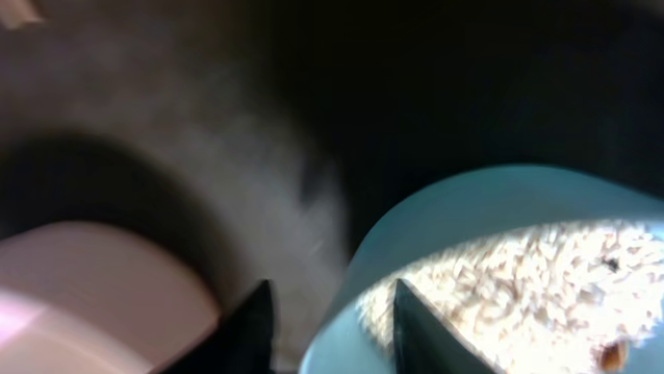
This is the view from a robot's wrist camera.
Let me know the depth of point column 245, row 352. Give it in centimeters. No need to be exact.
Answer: 6 centimeters
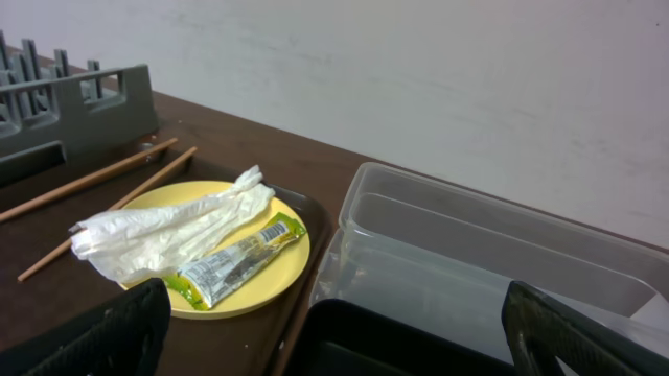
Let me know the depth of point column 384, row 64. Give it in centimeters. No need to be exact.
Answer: 55 centimeters
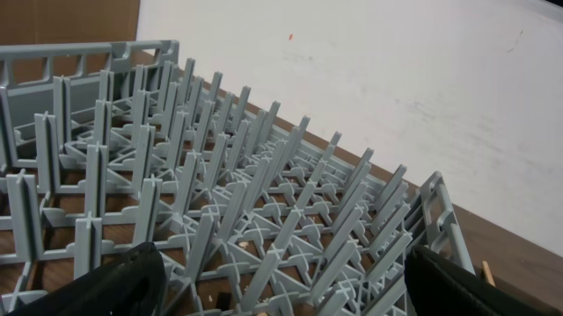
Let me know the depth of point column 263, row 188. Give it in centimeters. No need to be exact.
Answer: 38 centimeters
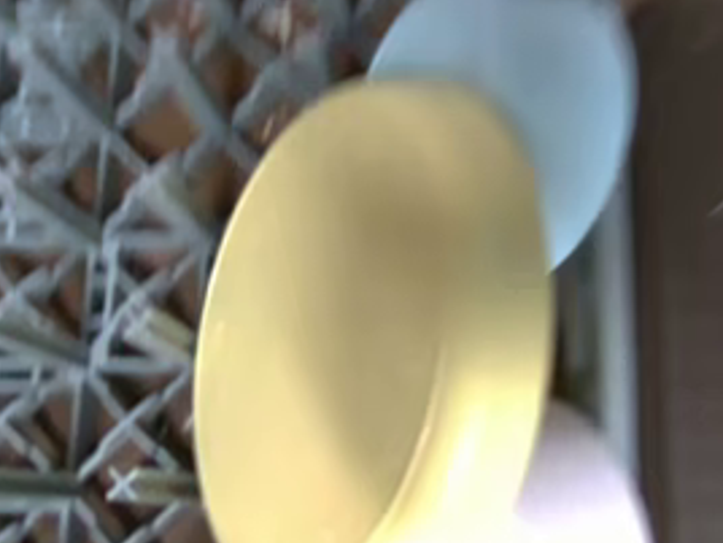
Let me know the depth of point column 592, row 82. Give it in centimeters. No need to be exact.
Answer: 28 centimeters
